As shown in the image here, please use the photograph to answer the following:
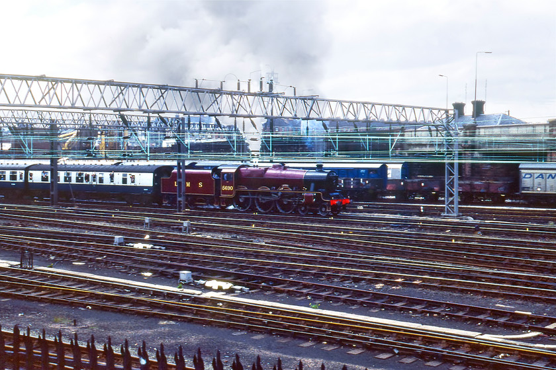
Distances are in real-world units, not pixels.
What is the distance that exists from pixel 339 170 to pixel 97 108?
69.4 ft

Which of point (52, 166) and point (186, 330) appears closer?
point (186, 330)

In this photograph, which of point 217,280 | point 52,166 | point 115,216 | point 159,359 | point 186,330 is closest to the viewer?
point 159,359

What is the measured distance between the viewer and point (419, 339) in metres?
10.6

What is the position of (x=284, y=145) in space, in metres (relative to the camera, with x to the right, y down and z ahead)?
(0.73, -4.16, 60.88)

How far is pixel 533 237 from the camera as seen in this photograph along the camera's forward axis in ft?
83.0

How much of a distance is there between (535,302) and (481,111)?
54101 millimetres

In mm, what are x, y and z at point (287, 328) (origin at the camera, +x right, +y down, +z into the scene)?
(190, 2850, 11414)

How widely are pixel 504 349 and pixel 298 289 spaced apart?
6.26 meters

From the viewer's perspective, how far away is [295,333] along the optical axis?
11094 mm

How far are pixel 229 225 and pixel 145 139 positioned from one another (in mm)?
36312

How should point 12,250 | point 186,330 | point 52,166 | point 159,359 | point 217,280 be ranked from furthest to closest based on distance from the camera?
point 52,166
point 12,250
point 217,280
point 186,330
point 159,359

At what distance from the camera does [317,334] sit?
10.9 metres

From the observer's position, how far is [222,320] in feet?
39.6

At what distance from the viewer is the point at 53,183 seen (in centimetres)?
4119

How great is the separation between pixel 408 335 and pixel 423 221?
20015 mm

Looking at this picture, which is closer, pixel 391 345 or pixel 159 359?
pixel 159 359

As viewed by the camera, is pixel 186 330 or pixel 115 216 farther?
pixel 115 216

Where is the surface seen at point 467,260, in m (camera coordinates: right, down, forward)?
(6.37, 2.55, 19.38)

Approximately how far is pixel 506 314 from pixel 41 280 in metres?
12.3

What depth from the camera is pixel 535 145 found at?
46.7m

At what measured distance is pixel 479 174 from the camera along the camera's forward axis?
1695 inches

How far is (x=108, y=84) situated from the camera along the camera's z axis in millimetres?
31719
